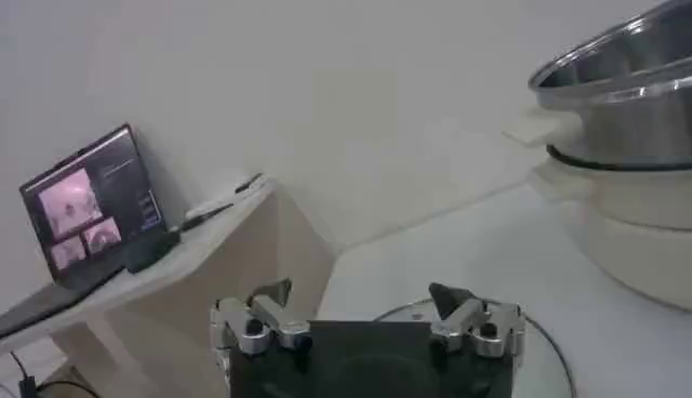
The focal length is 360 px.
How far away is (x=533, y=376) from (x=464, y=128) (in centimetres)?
44.9

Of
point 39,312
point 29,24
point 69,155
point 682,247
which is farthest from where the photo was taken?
point 69,155

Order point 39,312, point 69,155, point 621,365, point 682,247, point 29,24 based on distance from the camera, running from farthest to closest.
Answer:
point 69,155 > point 29,24 > point 39,312 > point 621,365 > point 682,247

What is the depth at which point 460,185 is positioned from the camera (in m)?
0.699

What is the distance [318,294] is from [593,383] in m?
0.604

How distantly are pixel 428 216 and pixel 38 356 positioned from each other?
4.090ft

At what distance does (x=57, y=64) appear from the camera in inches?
29.92

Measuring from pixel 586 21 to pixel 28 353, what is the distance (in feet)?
5.361

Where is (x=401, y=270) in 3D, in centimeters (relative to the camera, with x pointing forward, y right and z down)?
(60.4, 9.8, 12.1)

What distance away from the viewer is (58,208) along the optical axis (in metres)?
0.845

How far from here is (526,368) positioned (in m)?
0.337

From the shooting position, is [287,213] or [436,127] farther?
[287,213]

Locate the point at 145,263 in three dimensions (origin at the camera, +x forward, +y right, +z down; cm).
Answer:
(54.7, -30.5, 9.8)

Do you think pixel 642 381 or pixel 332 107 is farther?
pixel 332 107

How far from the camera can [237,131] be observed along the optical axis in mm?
741

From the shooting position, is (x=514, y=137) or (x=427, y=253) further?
(x=427, y=253)

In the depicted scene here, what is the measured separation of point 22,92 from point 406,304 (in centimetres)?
94.6

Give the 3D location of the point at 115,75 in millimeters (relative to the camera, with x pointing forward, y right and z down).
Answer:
(746, -482, -262)

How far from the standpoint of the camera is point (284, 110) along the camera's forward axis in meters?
0.709

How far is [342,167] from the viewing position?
728 mm

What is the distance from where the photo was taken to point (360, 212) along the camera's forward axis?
75.5 cm

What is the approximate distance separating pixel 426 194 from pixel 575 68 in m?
0.347

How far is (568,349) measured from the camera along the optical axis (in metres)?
0.334
